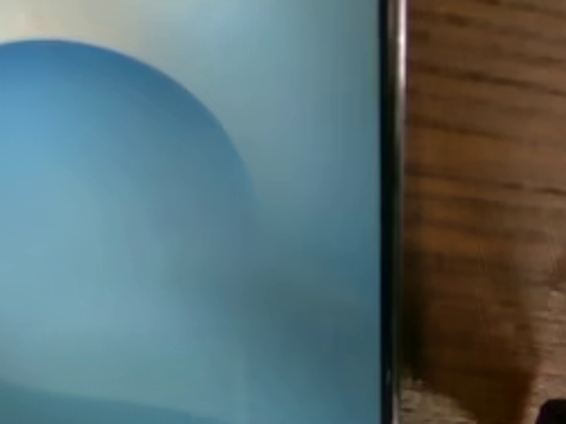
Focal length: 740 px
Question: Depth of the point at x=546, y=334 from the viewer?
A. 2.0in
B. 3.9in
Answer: B

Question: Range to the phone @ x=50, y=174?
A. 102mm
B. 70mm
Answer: B

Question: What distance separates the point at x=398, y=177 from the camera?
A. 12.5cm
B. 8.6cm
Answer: B

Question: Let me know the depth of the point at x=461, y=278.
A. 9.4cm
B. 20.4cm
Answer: A

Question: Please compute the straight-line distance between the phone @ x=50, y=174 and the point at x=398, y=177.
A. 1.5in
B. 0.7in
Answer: A

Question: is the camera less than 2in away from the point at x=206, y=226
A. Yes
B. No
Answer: B

